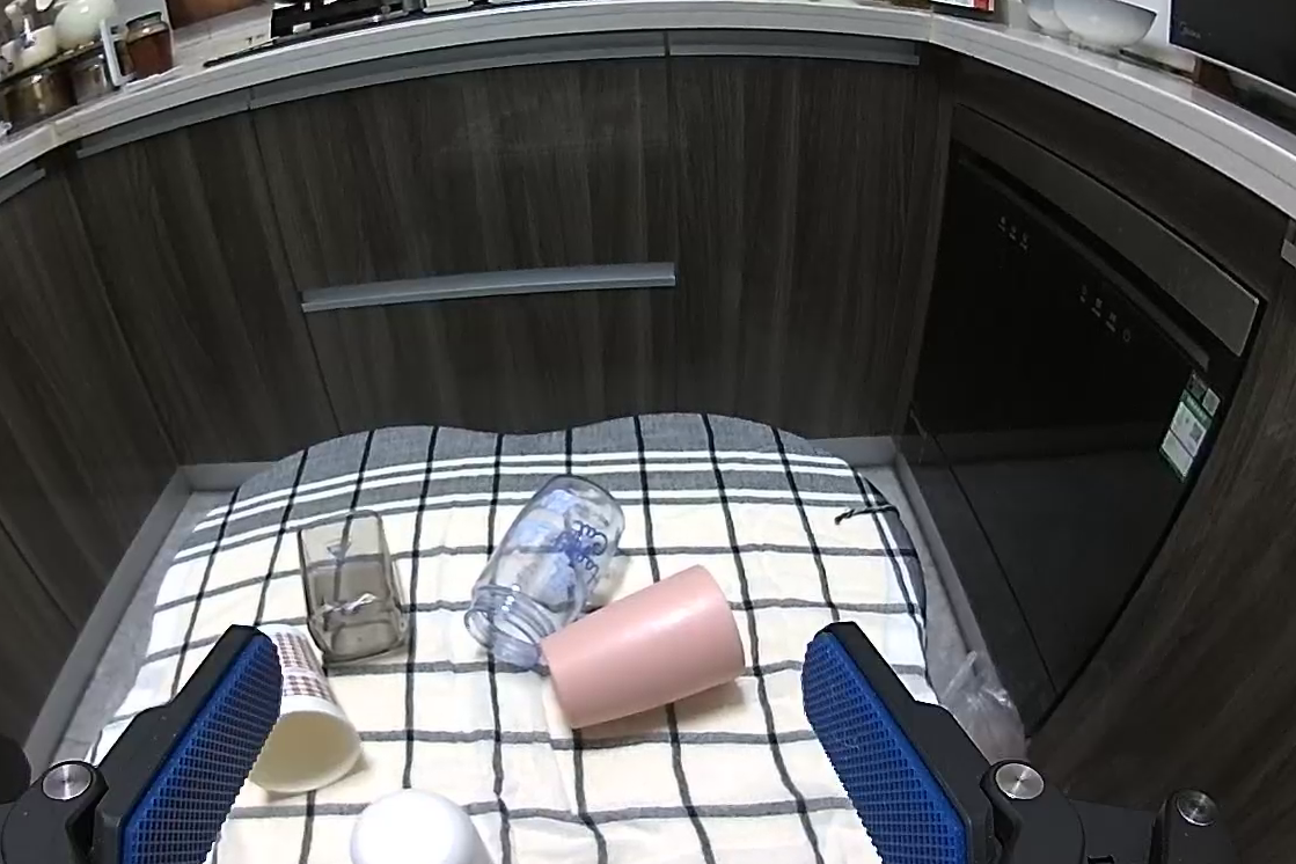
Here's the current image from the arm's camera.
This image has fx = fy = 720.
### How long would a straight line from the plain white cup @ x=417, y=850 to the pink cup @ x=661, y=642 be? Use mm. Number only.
174

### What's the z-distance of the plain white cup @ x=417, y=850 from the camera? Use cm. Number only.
29.4

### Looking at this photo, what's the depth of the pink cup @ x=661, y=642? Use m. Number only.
0.385

